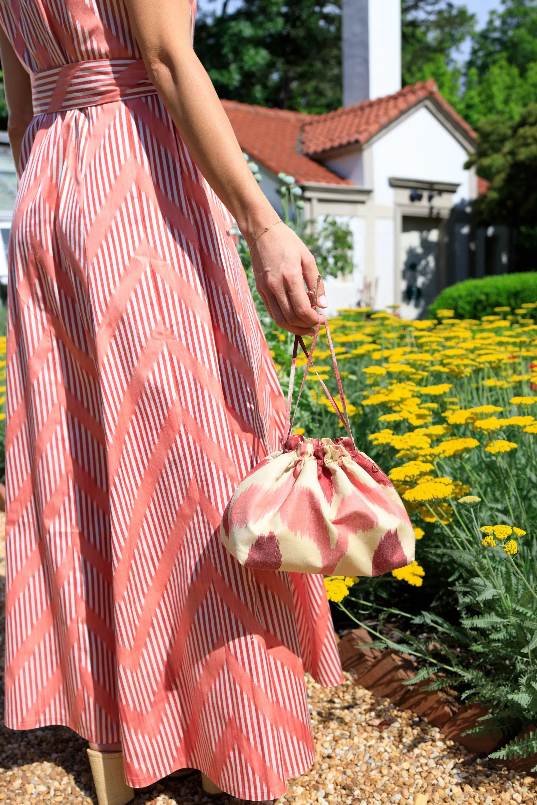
(1) Planning a pinch grasp: is the ikat drawstring pouch bag @ (317, 501) narrower than the 0.5 m finger gap?
Solution: Yep.
(2) What would the ikat drawstring pouch bag @ (317, 501) measure tip to tip?
Solution: 0.33 m.
(3) What's the 3D distance the bag drawstring strap @ (306, 371) to the ikat drawstring pouch bag @ (317, 501)?
Solution: 0.16 m.
